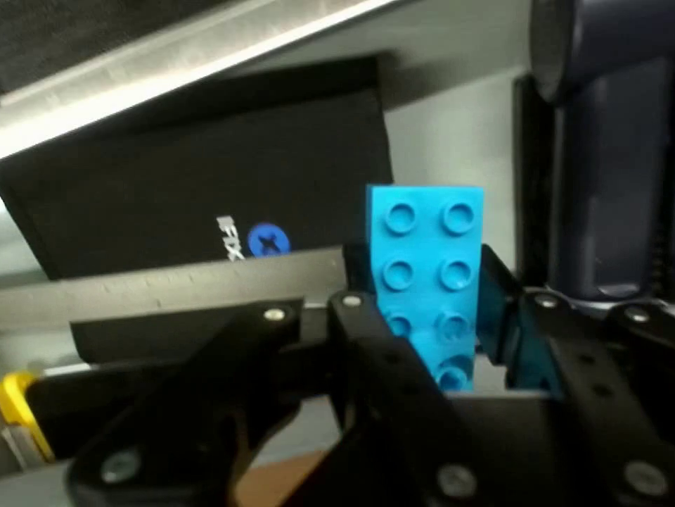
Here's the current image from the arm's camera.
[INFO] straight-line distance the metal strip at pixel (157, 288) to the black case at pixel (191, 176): 62 mm.
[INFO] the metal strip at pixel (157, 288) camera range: 272 mm.
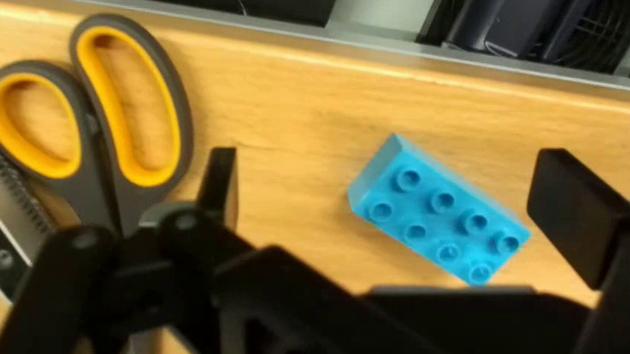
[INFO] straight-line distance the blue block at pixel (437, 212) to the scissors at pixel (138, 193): 119 mm.
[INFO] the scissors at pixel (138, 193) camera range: 216 mm.
